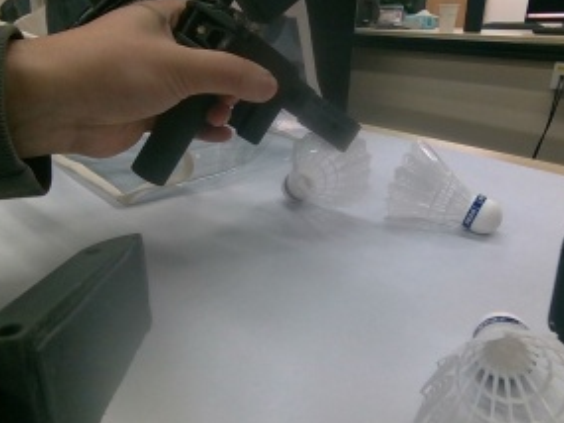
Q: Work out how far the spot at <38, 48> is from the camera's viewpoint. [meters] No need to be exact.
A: 0.21
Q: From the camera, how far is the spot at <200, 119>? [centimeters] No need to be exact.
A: 27
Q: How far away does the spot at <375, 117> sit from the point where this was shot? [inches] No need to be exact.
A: 70
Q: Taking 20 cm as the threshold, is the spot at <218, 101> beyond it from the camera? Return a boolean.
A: True
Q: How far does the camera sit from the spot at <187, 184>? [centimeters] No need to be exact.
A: 40
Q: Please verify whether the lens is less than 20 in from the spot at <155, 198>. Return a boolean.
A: True
